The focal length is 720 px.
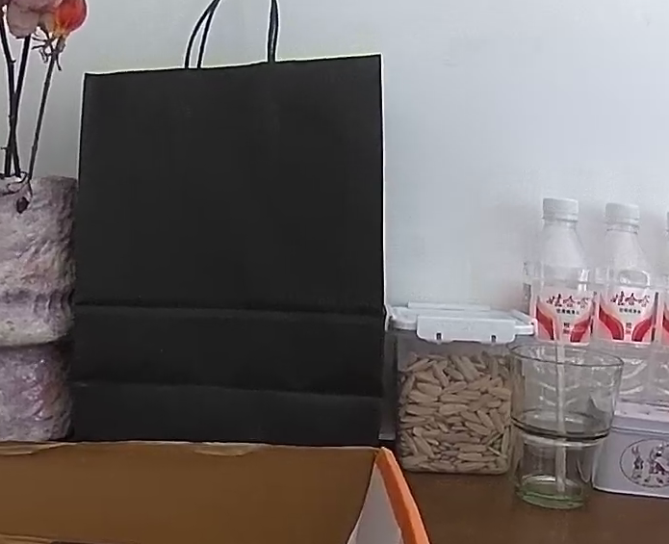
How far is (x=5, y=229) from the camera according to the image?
561mm

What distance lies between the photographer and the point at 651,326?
0.601m

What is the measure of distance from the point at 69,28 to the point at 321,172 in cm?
21.4

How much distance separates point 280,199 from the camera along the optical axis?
0.555 metres

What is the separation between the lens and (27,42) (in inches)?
20.68

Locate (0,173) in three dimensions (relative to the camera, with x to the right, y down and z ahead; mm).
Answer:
(-284, -95, 574)

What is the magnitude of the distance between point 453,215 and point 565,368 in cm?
18.4

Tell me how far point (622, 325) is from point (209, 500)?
1.313 feet

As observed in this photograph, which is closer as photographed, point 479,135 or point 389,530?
point 389,530

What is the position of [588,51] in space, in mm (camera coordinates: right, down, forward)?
(247, -217, 638)

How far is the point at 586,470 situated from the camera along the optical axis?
1.657 feet

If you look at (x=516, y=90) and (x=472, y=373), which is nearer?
(x=472, y=373)

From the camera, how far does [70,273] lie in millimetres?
605

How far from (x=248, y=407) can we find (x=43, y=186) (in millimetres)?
258

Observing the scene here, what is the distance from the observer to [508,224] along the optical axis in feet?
2.136

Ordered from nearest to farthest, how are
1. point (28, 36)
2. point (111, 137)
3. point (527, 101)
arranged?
point (28, 36) < point (111, 137) < point (527, 101)

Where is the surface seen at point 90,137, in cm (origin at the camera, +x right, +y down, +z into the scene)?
(-19.8, -11.8, 57.0)

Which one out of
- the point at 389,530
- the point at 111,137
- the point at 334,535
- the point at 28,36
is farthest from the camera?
the point at 111,137

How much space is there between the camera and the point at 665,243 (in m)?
0.628

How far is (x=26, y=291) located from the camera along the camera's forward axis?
570mm

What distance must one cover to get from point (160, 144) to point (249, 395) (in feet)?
0.708

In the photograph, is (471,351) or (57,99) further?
(57,99)

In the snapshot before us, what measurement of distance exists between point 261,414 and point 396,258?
0.198 metres
